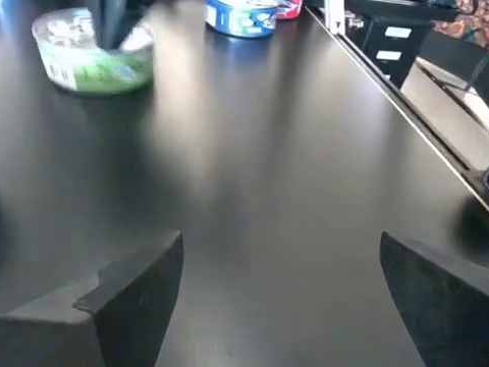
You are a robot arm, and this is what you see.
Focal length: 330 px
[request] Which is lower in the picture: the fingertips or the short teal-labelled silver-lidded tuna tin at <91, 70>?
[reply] the fingertips
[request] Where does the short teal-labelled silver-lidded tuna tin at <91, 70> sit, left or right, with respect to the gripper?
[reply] left
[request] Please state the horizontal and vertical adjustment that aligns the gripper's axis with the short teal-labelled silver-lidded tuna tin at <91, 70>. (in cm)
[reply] 12.7 left, 5.3 up
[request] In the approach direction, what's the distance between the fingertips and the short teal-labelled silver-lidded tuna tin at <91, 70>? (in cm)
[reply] 15.3
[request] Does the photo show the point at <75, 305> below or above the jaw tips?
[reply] below
